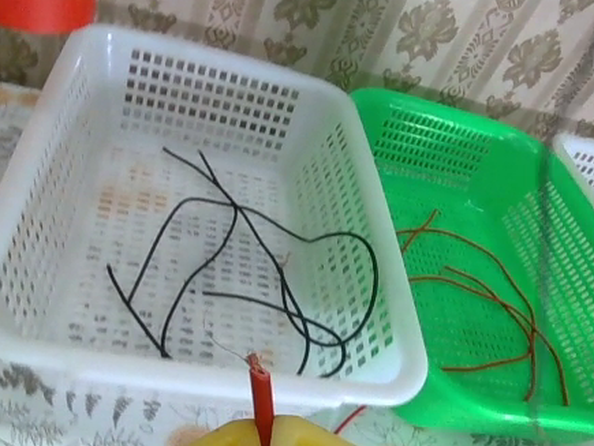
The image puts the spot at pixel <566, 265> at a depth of 54.9 cm.
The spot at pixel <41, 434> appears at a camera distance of 31.2 cm.
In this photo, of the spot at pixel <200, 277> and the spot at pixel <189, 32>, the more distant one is the spot at pixel <189, 32>.
